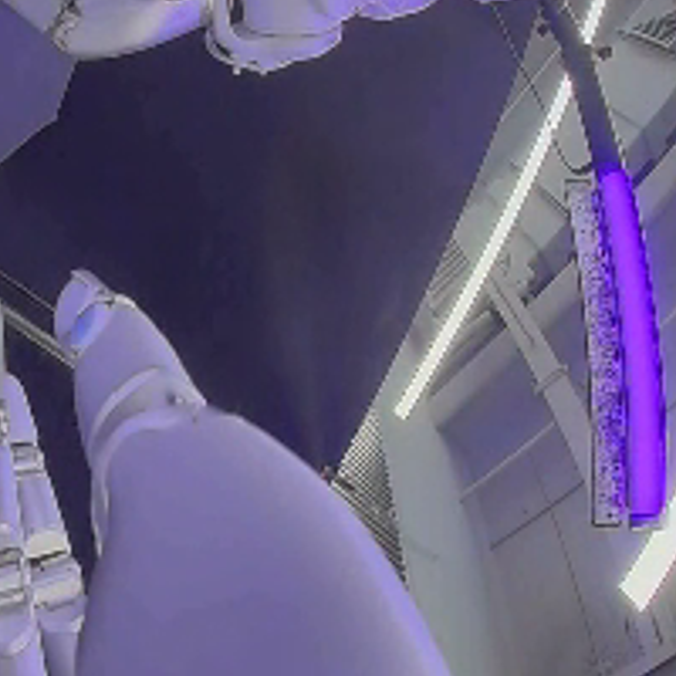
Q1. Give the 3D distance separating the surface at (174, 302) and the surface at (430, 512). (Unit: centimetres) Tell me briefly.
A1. Going straight from the surface at (174, 302) to the surface at (430, 512) covers 206.2 cm.

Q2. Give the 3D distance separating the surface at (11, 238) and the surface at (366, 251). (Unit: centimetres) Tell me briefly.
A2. Going straight from the surface at (11, 238) to the surface at (366, 251) covers 90.1 cm.

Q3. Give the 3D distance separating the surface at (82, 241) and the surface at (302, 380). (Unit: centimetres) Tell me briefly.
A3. Going straight from the surface at (82, 241) to the surface at (302, 380) covers 68.9 cm.

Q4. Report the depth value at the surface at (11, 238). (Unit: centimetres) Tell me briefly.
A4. In this image, the depth of the surface at (11, 238) is roughly 92.3 cm.

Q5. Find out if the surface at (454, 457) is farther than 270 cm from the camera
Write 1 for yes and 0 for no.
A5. 1

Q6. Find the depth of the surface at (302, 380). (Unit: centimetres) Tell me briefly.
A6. The surface at (302, 380) appears at a camera distance of 137.1 cm.

